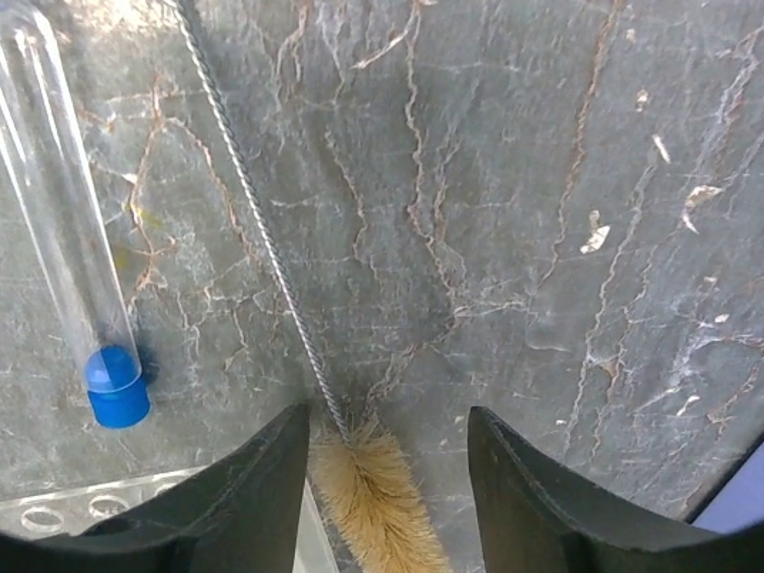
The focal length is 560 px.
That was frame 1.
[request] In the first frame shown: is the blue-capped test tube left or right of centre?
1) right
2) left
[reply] 2
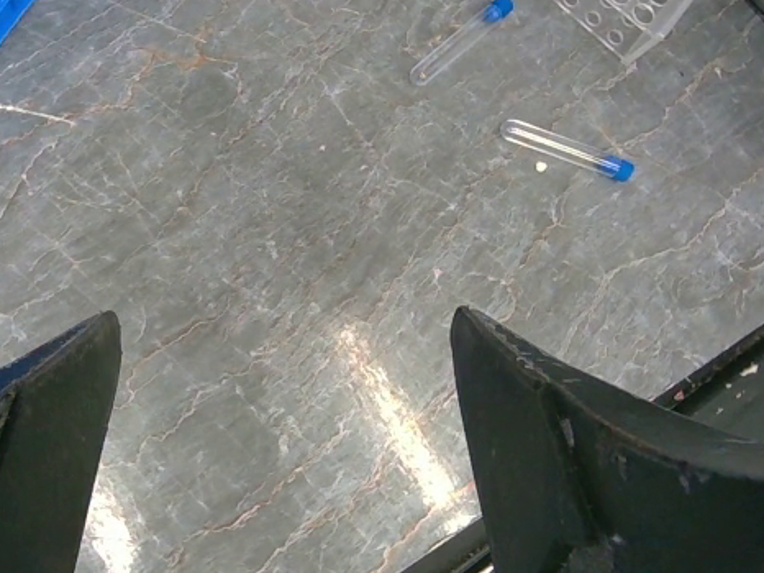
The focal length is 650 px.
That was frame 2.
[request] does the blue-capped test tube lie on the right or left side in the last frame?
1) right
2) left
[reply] 1
